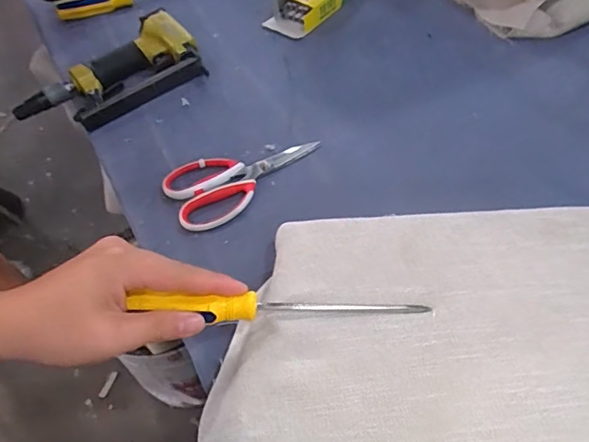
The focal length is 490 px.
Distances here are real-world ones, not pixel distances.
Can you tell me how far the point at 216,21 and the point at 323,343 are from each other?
63.2 centimetres

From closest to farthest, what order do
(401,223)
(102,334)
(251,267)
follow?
(102,334)
(401,223)
(251,267)

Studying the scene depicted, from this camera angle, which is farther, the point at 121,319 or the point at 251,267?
the point at 251,267

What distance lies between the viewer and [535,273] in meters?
0.429

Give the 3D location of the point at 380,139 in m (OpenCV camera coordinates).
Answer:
(0.112, -0.105, 0.629)

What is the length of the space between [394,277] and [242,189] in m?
0.237

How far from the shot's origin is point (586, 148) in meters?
0.613

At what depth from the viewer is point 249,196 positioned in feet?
1.922

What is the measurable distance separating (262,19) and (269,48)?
0.076m

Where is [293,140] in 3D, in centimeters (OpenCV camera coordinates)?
(0.0, -10.4, 63.9)

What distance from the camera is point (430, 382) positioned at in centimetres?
37.5

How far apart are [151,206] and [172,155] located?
3.65 inches

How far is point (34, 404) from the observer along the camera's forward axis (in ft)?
4.319

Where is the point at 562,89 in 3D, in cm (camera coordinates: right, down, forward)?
(37.5, -18.5, 66.4)

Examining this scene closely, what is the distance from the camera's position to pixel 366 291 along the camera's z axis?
422 mm

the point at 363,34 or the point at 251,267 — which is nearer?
the point at 251,267

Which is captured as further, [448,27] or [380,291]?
[448,27]

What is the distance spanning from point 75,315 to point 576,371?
14.69 inches

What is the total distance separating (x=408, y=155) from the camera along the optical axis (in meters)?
0.617

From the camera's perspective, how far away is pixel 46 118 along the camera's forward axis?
1858 mm

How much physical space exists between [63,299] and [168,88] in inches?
17.19

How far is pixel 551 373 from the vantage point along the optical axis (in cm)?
37.3

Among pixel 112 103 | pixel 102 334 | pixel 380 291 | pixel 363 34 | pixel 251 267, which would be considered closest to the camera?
pixel 102 334
